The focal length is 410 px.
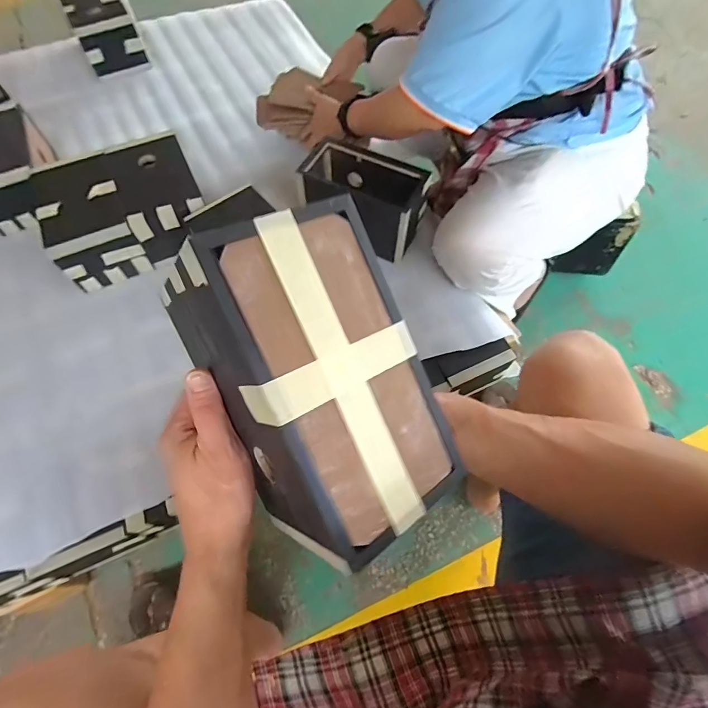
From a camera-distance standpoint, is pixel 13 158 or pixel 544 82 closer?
pixel 544 82

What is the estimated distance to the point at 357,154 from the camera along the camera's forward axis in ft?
2.509

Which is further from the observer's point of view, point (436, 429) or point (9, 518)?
point (9, 518)

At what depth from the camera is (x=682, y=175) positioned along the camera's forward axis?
140.2 centimetres

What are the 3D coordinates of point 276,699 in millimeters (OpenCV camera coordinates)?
(-74, 330, 388)

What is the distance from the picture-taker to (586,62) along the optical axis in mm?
614

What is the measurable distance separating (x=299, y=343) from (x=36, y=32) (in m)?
2.380

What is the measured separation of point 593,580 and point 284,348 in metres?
0.354

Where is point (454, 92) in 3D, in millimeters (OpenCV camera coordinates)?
(157, -410, 637)

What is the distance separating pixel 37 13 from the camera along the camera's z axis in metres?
1.785

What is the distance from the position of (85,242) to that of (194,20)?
3.322ft

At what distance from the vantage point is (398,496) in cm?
26.2

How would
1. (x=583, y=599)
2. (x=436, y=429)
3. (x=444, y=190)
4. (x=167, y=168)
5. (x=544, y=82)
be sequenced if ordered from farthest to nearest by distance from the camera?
(x=444, y=190), (x=167, y=168), (x=544, y=82), (x=583, y=599), (x=436, y=429)

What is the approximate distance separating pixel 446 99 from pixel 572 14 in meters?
0.191

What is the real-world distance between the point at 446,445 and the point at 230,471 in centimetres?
15.8

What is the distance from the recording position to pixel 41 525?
22.97 inches

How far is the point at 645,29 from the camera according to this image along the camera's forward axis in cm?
181.7

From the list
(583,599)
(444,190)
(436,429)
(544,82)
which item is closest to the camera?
(436,429)

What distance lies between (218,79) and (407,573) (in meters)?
1.300

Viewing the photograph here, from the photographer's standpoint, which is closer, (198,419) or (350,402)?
(350,402)

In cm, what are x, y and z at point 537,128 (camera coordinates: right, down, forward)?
(32.2, -39.5, 71.2)

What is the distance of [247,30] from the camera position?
1.219 meters

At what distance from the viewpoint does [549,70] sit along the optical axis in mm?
628
